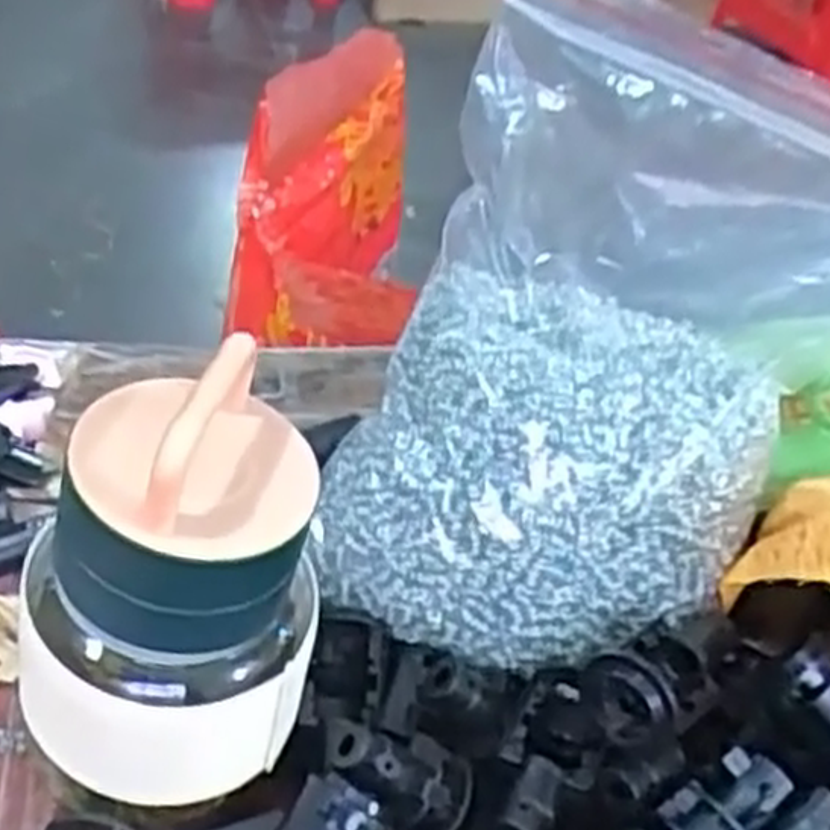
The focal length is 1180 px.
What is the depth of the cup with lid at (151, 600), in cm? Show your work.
Opposite edges: (225, 339), (225, 795)
Real size ≈ 11.4 cm
Size in the image = 795 - 339 = 456 px
Depth = focal length * real size / size in the image = 1180 * 11.4 / 456 = 29.5 cm
